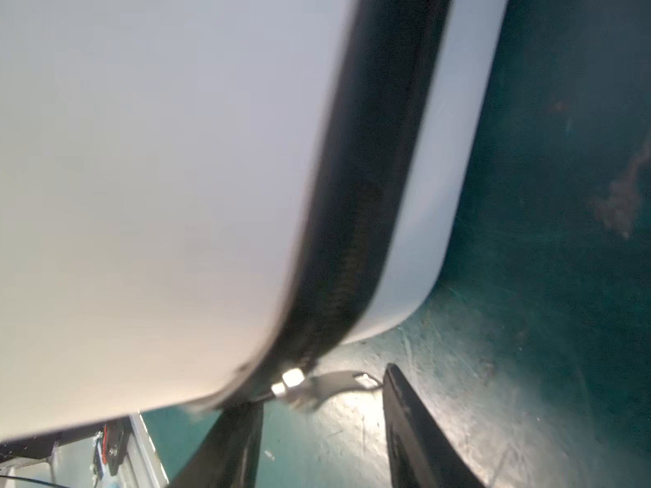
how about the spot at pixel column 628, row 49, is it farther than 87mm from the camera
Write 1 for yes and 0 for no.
1
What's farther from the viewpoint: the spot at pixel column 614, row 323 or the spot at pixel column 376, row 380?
the spot at pixel column 376, row 380
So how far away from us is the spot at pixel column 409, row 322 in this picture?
roughly 166mm
